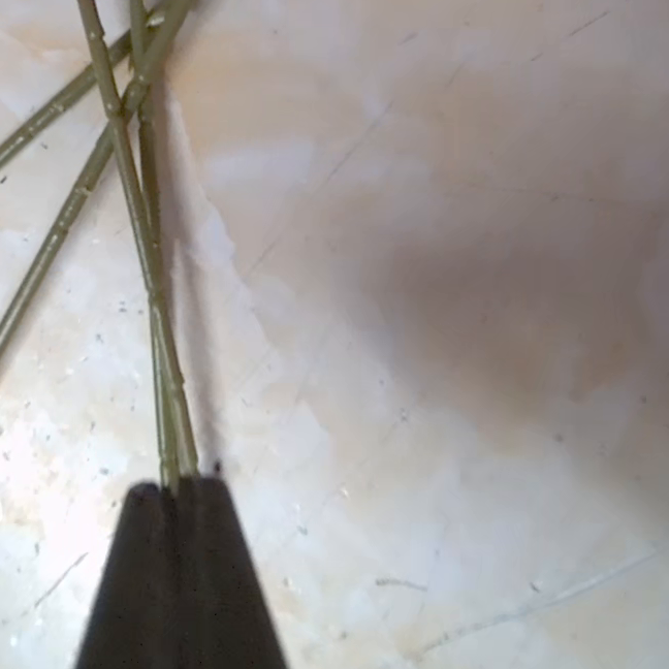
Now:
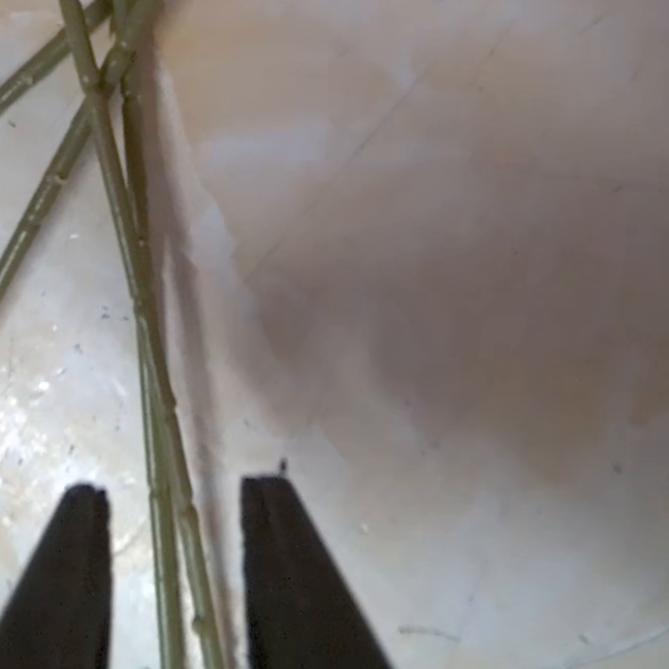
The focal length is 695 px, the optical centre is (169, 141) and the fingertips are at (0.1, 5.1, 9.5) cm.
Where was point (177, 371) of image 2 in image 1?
[184, 355]
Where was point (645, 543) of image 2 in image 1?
[583, 501]
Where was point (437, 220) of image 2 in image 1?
[404, 226]
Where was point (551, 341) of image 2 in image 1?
[502, 327]
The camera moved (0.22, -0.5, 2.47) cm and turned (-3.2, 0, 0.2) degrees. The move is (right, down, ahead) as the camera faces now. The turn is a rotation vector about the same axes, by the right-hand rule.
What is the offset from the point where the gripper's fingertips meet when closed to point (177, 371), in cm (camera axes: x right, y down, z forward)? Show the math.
In image 1: (184, 355)
Lens distortion: small
With the camera's turn undone = (184, 355) rotated by (3.2, 0, -0.2) degrees = (184, 313)
Shift in y = 313 − 371 = -58 px
Pixels from centre = 313 − 141 = 172 px
Depth = (focal length × move down − pixels from centre × move ahead) ÷ shift = (695 × (-0.5) − 172 × 2.47) ÷ (-58) = (-347.5 − 424.84) ÷ (-58) = -772.34 ÷ (-58) = 13.3 cm
Right of the camera ≈ 0.2 cm
Down from the camera ≈ 4.1 cm
Offset = (right, down, depth) − fingertips = (0.2, 4.1, 13.3) − (0.1, 5.1, 9.5) = (0.1, -1.0, 3.8) cm
Between the fingers? no
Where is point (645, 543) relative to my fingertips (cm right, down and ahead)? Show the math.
In image 1: (583, 501)
Lens distortion: small
With the camera's turn undone = (583, 501) rotated by (3.2, 0, -0.2) degrees = (573, 452)
Shift in y = 452 − 543 = -91 px
Pixels from centre = 452 − 141 = 311 px
Depth = (focal length × move down − pixels from centre × move ahead) ÷ shift = (695 × (-0.5) − 311 × 2.47) ÷ (-91) = (-347.5 − 768.17) ÷ (-91) = -1115.67 ÷ (-91) = 12.3 cm
Right of the camera ≈ 8.4 cm
Down from the camera ≈ 6.7 cm
Offset = (right, down, depth) − fingertips = (8.4, 6.7, 12.3) − (0.1, 5.1, 9.5) = (8.3, 1.6, 2.8) cm
Between the fingers? no
